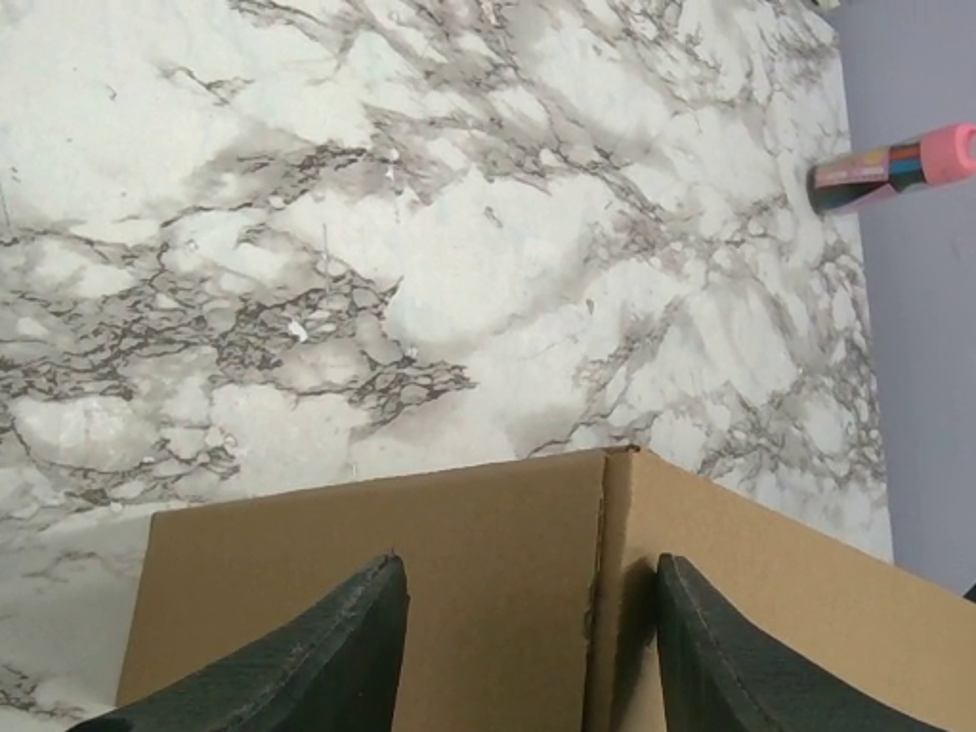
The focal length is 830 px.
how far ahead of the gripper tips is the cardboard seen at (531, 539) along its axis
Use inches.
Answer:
0.4 inches
